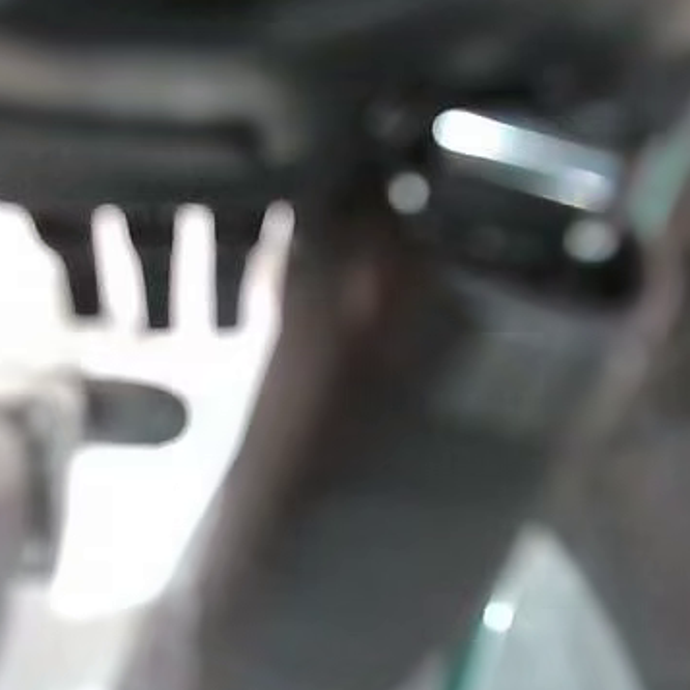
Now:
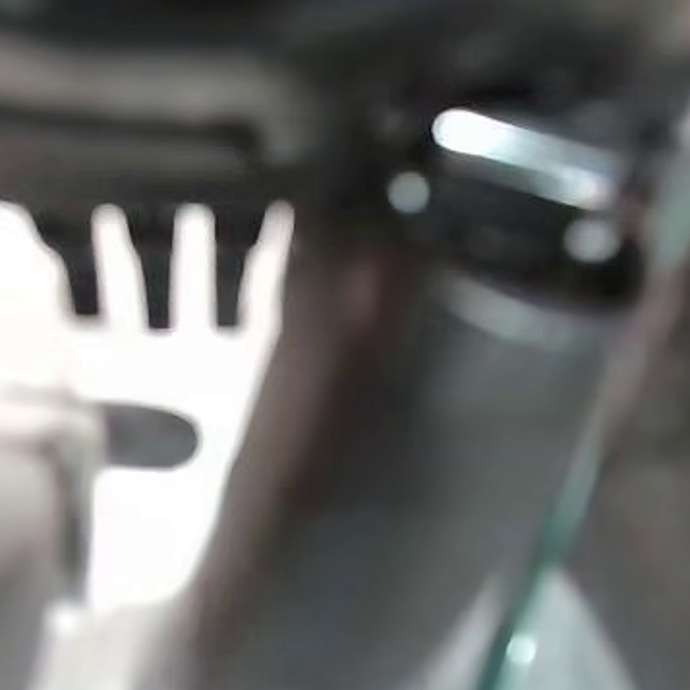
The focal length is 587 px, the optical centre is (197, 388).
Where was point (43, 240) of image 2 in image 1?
on the gripper
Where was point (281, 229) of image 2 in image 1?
on the gripper
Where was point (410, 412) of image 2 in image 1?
on the gripper
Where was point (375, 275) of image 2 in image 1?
on the gripper
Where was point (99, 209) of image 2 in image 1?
on the gripper
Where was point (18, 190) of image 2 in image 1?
on the gripper
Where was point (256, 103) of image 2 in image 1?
on the gripper
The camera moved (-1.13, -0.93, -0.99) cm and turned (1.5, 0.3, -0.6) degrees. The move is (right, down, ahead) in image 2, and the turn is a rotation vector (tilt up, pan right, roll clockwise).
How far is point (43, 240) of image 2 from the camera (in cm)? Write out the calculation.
Match in image 1: it moves with the camera, so can't triangulate
Depth by eye ≈ 11.0 cm
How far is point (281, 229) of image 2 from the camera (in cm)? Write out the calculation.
Match in image 1: it moves with the camera, so can't triangulate
Depth by eye ≈ 7.2 cm
